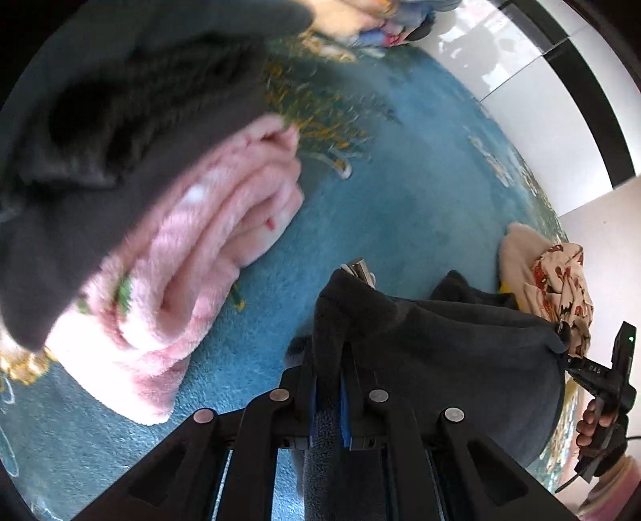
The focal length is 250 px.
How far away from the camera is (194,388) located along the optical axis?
0.144 metres

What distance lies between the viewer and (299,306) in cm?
19.6

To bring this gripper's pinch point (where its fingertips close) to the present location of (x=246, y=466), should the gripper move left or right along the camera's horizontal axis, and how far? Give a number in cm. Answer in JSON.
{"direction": "left", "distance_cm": 1.8}

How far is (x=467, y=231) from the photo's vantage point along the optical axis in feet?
1.125

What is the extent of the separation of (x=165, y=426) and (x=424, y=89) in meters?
0.956

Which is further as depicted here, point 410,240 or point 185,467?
point 410,240

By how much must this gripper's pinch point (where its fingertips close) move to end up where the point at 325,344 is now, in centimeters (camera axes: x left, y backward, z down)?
(-0.1, 1.9, -0.5)

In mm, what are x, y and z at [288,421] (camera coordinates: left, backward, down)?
(11, -67, 44)

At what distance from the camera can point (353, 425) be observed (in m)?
0.065

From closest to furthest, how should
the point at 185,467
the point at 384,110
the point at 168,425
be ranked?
the point at 185,467, the point at 168,425, the point at 384,110

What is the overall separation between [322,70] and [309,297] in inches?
17.61

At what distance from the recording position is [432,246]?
0.948ft

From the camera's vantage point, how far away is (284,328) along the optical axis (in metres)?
0.186

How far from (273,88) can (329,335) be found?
35.5 centimetres

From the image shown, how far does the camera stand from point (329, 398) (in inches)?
3.87

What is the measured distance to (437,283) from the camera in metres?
0.270

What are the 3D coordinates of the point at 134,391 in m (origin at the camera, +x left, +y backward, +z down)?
(0.115, -0.104, 0.067)

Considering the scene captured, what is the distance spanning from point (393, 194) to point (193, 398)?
0.303 metres

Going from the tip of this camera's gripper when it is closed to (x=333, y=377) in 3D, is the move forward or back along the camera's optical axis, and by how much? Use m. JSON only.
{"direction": "back", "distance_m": 0.029}

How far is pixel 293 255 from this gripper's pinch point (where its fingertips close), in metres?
0.099

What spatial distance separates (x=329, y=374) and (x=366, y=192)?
0.745 ft

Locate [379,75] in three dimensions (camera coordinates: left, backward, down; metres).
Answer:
(-0.145, -0.459, -0.531)

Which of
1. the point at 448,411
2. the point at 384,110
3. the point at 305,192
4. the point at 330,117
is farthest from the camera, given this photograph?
the point at 384,110

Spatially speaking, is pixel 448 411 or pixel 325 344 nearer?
pixel 448 411

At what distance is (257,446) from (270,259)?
0.528ft

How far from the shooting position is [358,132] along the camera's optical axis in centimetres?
30.8

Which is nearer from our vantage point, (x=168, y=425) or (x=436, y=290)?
(x=168, y=425)
